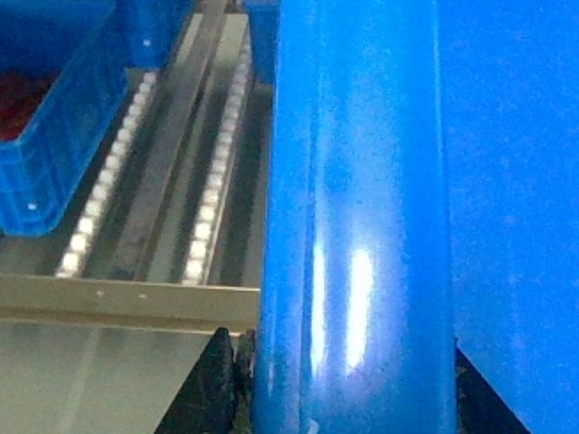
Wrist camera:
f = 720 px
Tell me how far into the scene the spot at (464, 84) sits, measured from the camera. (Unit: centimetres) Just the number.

27.2

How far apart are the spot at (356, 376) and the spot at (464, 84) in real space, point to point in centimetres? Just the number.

21.8

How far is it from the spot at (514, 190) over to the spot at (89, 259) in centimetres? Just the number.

81.2

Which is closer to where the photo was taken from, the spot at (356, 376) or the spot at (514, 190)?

spot at (356, 376)

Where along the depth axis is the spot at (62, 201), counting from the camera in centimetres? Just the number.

99.4

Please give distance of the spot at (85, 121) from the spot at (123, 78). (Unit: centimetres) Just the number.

16.2

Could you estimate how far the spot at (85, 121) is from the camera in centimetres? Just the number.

105.1

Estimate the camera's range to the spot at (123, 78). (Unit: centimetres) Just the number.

118.5

